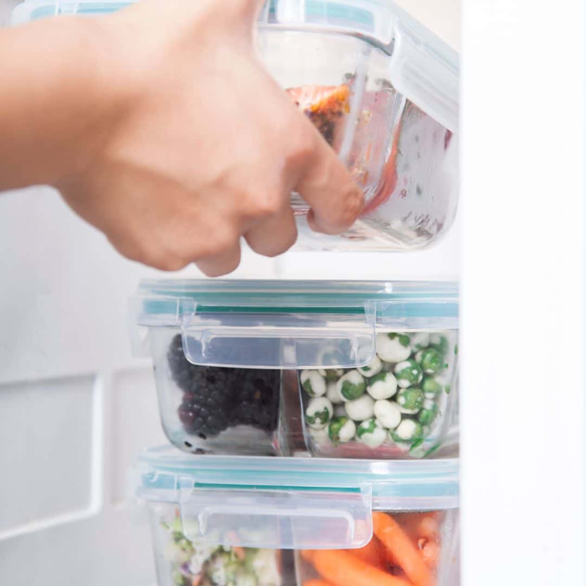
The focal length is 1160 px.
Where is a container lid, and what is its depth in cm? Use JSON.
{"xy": [287, 319], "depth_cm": 55.2}
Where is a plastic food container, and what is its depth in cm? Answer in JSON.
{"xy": [302, 364], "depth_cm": 54.4}
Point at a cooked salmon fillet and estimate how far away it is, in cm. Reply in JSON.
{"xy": [323, 106], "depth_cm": 47.5}
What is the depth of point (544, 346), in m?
0.403
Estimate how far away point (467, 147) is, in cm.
41.6
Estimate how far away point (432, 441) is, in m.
0.560
